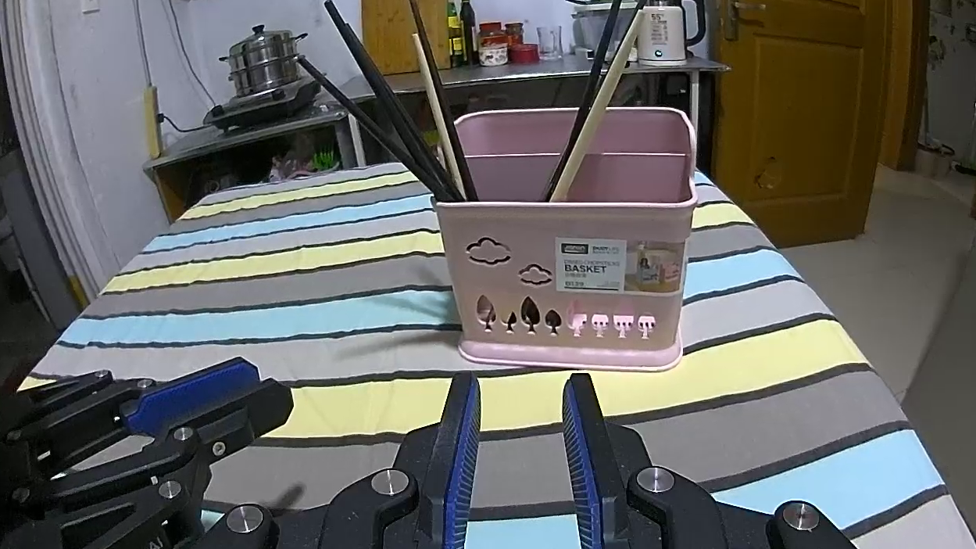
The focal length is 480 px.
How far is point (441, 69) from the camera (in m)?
1.552
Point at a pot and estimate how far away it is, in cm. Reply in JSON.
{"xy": [262, 62], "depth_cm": 125.9}
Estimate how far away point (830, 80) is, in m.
1.380
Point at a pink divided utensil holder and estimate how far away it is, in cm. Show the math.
Location: (579, 281)
Edges: (442, 238), (688, 238)
Size in pixels = 688 − 442 = 246 px
True size ≈ 13.6 cm
Distance from the camera = focal length × true size ÷ size in pixels = 480 × 13.6 ÷ 246 = 26.5 cm
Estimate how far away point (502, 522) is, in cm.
20.5
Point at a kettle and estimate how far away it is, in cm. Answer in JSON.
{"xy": [661, 37], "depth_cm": 120.8}
